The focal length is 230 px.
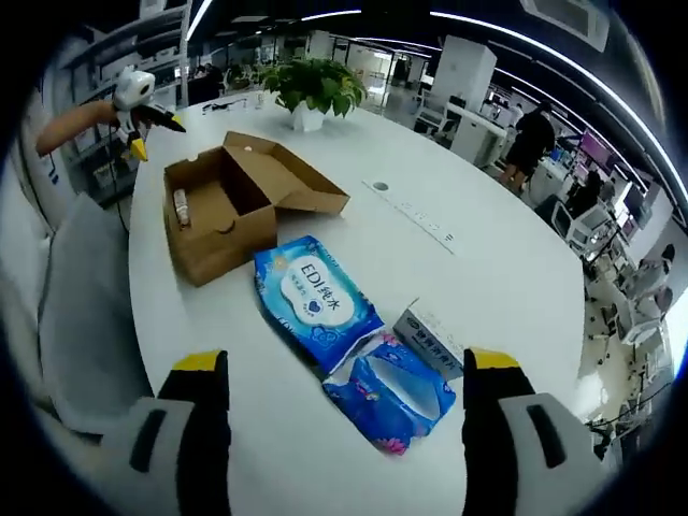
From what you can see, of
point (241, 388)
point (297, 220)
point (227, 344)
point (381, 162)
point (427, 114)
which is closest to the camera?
point (241, 388)

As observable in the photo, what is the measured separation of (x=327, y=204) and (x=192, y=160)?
0.34 meters

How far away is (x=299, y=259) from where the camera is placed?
12.48 inches

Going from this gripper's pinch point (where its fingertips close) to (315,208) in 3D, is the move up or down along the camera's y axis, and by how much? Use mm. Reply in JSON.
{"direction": "up", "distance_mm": 132}

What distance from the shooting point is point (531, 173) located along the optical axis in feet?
5.97

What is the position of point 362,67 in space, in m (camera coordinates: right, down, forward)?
(0.502, -5.288, 4.767)

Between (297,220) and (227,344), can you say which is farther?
(297,220)

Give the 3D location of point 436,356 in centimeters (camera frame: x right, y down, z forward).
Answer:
(11.4, 12.6, 24.3)

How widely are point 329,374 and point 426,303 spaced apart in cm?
19.5

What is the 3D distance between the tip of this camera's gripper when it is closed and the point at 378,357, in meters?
0.11

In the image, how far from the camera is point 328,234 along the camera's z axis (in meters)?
0.41

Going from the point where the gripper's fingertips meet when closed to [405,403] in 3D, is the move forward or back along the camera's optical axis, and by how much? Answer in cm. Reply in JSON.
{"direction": "forward", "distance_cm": 5.6}

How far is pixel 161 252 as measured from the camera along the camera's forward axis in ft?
1.06

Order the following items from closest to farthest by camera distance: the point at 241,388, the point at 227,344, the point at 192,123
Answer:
the point at 241,388 → the point at 227,344 → the point at 192,123

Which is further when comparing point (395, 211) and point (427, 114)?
point (427, 114)

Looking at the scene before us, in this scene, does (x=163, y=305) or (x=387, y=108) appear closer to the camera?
(x=163, y=305)

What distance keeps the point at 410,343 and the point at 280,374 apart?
0.17m

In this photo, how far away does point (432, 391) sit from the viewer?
193 mm

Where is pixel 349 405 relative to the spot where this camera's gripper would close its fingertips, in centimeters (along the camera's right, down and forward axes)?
(-0.6, 11.1, 8.0)

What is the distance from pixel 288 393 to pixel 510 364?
0.24m

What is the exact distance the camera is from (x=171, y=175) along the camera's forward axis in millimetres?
376

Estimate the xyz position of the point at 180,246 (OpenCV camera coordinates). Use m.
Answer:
(-0.213, -0.010, 0.236)

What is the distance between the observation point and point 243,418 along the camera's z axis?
19.4 centimetres

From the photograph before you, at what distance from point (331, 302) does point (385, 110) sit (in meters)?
5.53

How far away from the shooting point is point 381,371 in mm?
210

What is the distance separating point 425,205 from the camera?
52.6cm

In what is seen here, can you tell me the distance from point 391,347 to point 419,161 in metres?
0.67
